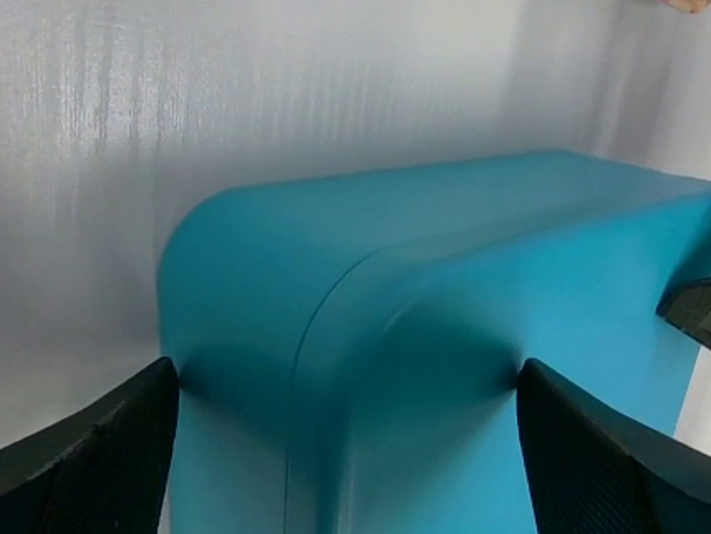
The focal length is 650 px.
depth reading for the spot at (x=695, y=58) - 274 millimeters.
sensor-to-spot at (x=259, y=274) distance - 117 millimeters.
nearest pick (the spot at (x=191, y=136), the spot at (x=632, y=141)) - The spot at (x=191, y=136).
